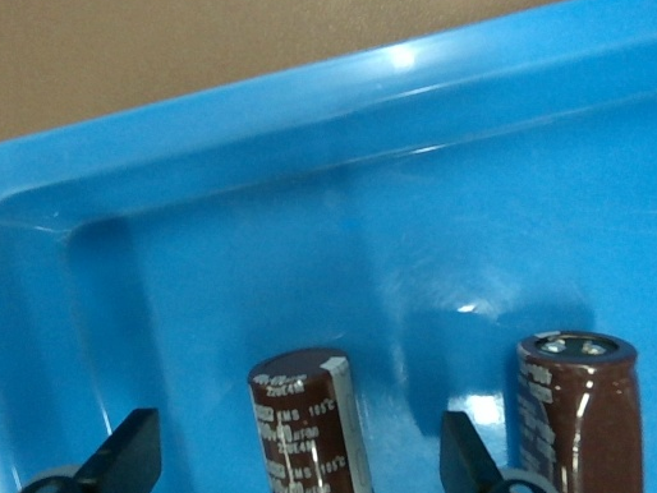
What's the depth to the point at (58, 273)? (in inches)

Roughly 6.1 in.

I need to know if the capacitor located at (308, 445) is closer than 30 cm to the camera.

Yes.

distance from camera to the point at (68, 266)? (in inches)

Roughly 6.2 in.

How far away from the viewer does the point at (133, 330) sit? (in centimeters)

Roughly 16.1 cm.

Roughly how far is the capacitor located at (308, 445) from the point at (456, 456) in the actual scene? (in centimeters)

Roughly 4.0 cm.

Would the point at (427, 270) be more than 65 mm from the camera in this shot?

Yes.

